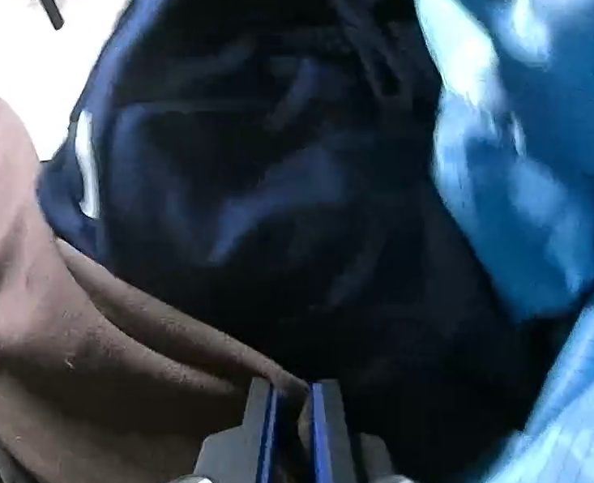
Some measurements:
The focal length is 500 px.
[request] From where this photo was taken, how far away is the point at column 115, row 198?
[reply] approximately 0.148 m
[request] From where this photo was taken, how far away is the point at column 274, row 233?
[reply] approximately 0.140 m
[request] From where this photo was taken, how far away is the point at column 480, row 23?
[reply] approximately 0.144 m
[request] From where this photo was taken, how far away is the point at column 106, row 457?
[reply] approximately 0.153 m
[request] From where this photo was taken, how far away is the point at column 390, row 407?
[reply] approximately 0.141 m
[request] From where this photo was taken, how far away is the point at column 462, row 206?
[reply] approximately 0.163 m
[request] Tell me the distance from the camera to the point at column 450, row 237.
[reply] approximately 0.157 m
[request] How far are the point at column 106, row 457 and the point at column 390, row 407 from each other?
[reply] approximately 0.099 m
